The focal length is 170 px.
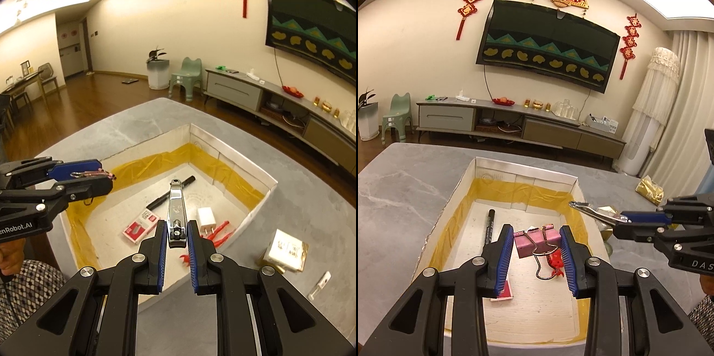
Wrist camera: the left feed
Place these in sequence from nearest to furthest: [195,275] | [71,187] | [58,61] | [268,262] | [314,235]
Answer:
[195,275] < [71,187] < [268,262] < [314,235] < [58,61]

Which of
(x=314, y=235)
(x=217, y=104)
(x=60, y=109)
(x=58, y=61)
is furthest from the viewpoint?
(x=58, y=61)

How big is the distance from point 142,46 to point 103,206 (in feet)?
10.163

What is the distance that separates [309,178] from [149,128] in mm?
576

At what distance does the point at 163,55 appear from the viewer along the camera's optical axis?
2085 millimetres

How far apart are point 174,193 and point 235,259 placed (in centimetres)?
21.7

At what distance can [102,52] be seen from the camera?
3.205 meters

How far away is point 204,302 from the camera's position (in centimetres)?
22.2

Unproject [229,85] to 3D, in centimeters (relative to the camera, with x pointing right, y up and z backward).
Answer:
(50.5, 91.2, -143.6)

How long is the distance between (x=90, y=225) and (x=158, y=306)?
214 millimetres

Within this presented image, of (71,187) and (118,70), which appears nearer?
(71,187)

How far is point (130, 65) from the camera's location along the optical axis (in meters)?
2.799

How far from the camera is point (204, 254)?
84mm

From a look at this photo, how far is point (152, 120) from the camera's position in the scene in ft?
2.056

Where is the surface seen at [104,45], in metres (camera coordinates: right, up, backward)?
(-1.813, 3.339, -2.966)

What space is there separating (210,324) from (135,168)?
1.055ft

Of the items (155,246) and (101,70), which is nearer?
(155,246)

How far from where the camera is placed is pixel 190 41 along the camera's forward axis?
167.6cm

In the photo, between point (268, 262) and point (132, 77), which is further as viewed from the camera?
point (132, 77)

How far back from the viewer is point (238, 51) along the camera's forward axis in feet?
4.522

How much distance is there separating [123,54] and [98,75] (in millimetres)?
1378

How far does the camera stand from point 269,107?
135.2 cm

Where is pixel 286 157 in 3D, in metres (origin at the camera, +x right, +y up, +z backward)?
(0.365, 0.069, -0.482)
